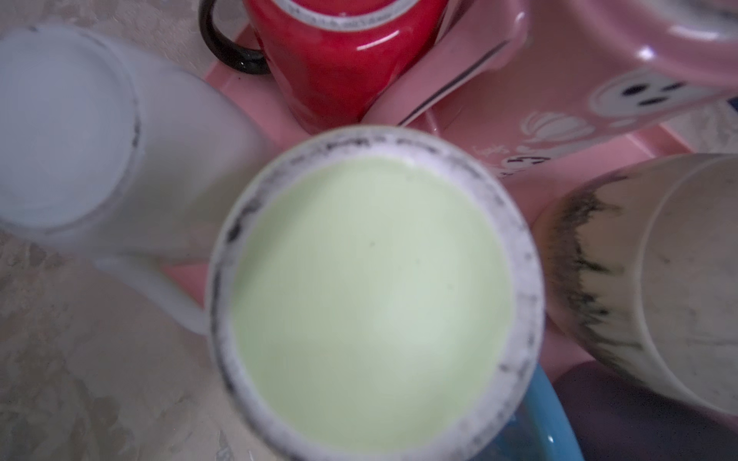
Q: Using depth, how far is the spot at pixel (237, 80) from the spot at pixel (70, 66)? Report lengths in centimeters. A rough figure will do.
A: 12
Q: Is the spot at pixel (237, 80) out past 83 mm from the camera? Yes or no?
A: Yes
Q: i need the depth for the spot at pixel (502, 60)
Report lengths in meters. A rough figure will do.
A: 0.08
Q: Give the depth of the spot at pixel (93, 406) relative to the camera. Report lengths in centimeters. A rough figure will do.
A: 17
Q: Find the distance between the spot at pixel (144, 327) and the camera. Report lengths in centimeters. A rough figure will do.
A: 17
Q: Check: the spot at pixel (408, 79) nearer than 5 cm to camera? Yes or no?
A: No
